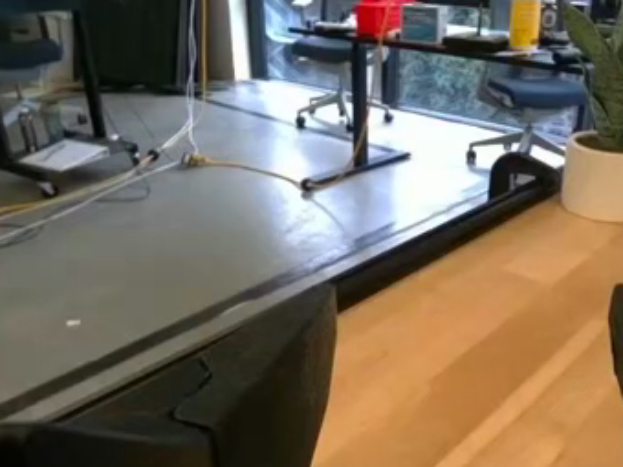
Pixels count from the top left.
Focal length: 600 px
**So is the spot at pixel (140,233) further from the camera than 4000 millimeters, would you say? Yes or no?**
No

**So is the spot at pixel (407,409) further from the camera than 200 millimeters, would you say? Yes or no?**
Yes

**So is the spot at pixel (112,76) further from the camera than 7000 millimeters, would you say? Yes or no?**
No

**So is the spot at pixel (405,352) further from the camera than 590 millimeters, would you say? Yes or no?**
No

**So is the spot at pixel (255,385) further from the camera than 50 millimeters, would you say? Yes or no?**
Yes

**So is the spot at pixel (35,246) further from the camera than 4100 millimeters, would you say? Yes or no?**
No

